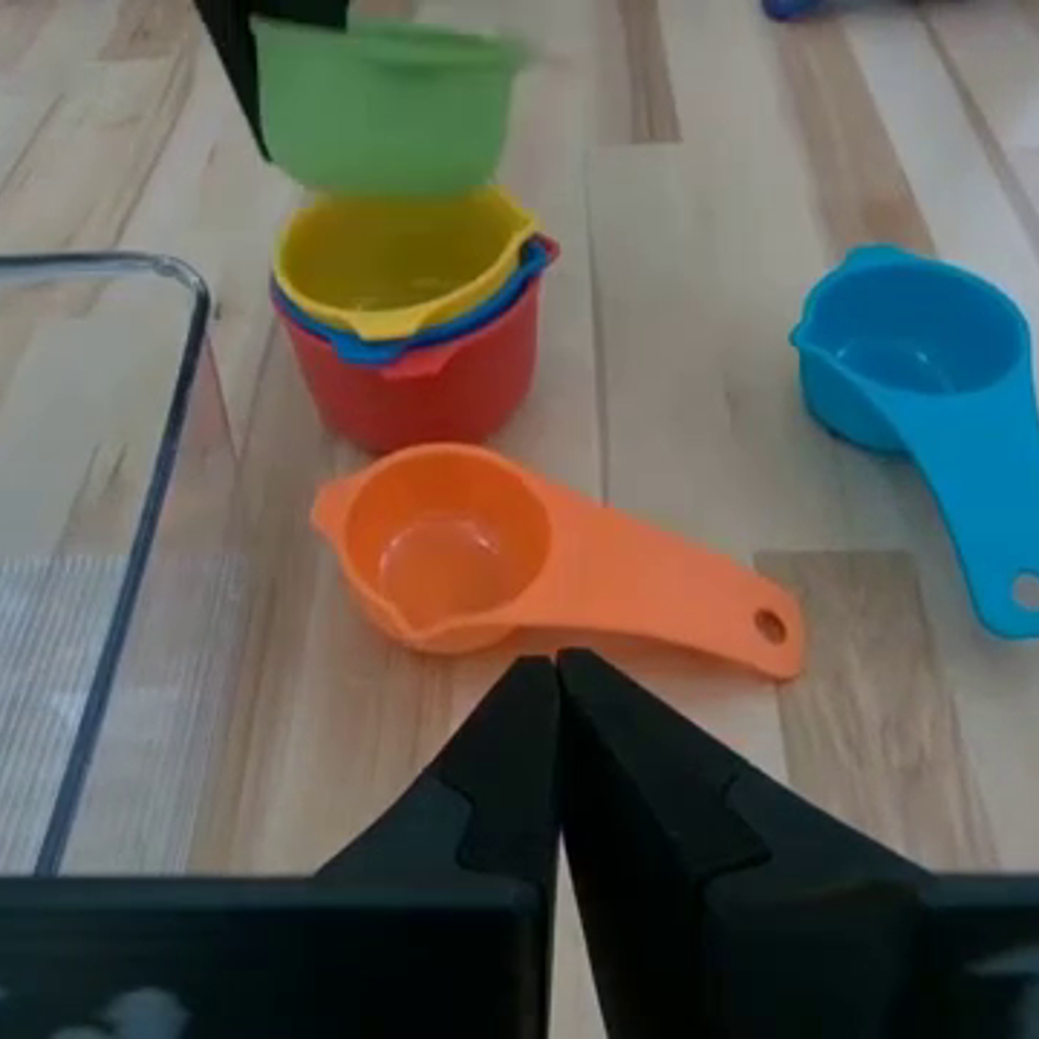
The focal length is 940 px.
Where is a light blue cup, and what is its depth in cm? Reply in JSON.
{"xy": [910, 336], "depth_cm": 30.7}
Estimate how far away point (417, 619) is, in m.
0.261
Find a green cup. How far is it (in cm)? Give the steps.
Position in the image: (385, 90)
Edge pixels: (261, 106), (509, 106)
Span in the image = 509 - 261 = 248 px
True span ~ 6.7 cm
Depth = focal length * true span / span in the image = 940 * 6.7 / 248 = 25.4 cm
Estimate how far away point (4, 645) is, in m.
0.275
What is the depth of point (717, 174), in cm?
39.3
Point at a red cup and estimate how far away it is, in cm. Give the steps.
Position in the image: (443, 393)
Edge pixels: (305, 379), (535, 356)
Span in the image = sqrt((535 - 305)**2 + (379 - 356)**2) = 231 px
True span ~ 7.2 cm
Depth = focal length * true span / span in the image = 940 * 7.2 / 231 = 29.3 cm
